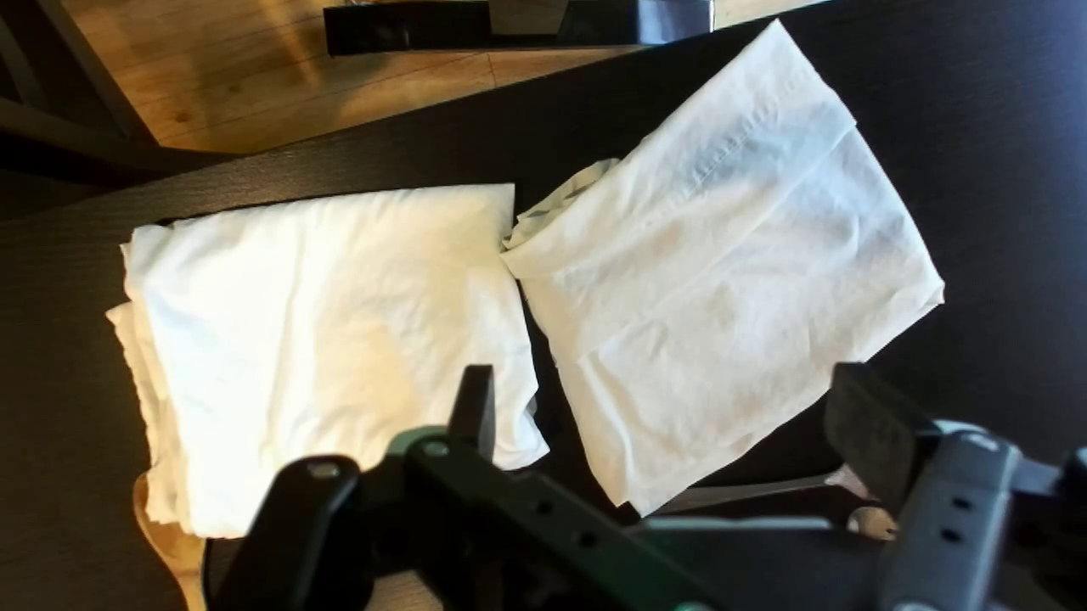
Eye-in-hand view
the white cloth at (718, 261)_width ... 25.9 centimeters
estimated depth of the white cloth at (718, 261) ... 41.1 centimeters
